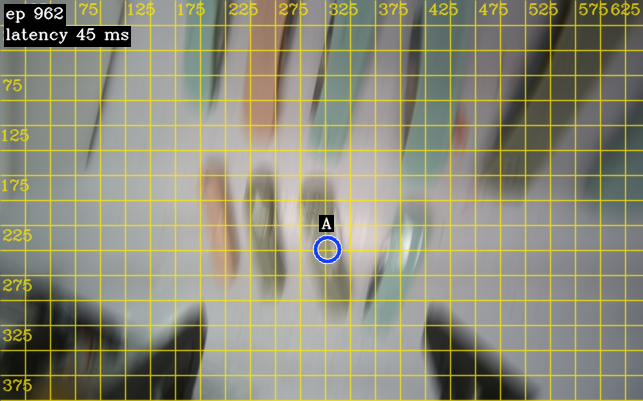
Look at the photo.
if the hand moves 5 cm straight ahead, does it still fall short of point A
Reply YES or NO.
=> YES
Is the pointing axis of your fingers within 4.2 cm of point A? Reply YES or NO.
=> YES
